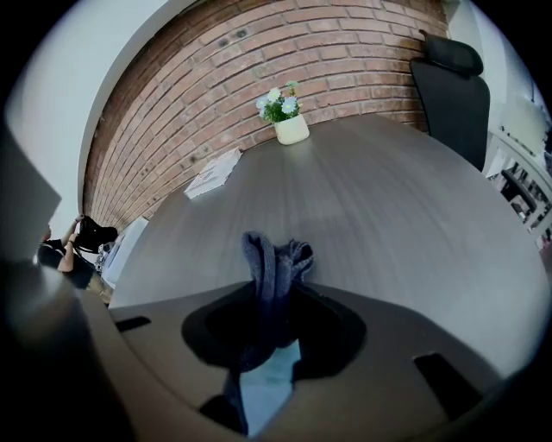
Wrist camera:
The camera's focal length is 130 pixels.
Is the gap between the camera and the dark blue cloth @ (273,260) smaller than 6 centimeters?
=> no
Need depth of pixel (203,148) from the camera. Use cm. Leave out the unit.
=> 52.3
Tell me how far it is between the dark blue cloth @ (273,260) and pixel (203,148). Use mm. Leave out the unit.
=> 657
